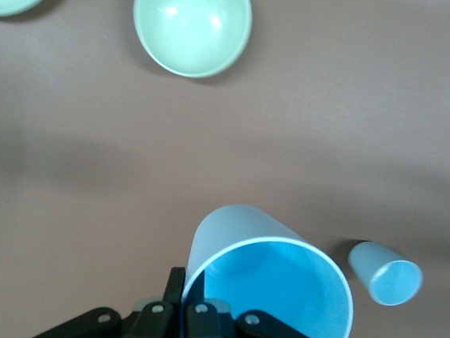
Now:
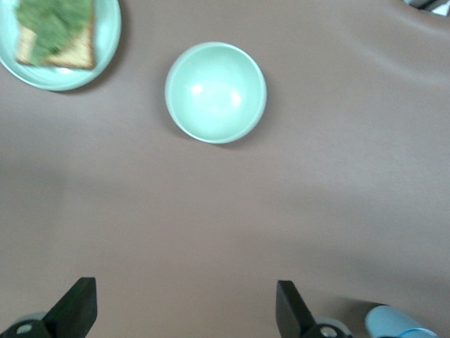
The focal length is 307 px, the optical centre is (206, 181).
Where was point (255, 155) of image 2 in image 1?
[239, 91]
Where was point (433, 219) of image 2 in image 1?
[418, 153]
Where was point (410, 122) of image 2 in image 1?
[404, 49]
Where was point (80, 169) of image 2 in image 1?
[40, 114]
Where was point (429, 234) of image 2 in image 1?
[414, 168]
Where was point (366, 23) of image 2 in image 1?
out of view
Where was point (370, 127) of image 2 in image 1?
[362, 56]
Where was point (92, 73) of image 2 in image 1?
out of view
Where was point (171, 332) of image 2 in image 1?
[158, 281]
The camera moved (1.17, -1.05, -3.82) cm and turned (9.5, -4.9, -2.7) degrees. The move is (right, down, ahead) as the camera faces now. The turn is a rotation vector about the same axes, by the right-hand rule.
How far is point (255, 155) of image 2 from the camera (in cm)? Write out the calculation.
Same point in image 1: (239, 91)
Lens distortion: small
Corrected for the turn = (239, 91) rotated by (-9.5, 4.9, 2.7) degrees = (267, 146)
Parallax in x = 267 − 255 = 12 px
Pixels from centre = 267 − 206 = 61 px
Depth = (focal length × move right − pixels from centre × move ahead) / parallax = (307 × 1.17 − 61 × (-3.82)) / 12 = (359.19 − (-233.02)) / 12 = 592.21 / 12 = 49.4 cm
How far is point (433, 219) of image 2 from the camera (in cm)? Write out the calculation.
Same point in image 1: (418, 153)
Lens distortion: small
Corrected for the turn = (418, 153) rotated by (-9.5, 4.9, 2.7) degrees = (460, 215)
Parallax in x = 460 − 433 = 27 px
Pixels from centre = 460 − 206 = 254 px
Depth = (focal length × move right − pixels from centre × move ahead) / parallax = (307 × 1.17 − 254 × (-3.82)) / 27 = (359.19 − (-970.28)) / 27 = 1329.47 / 27 = 49.2 cm
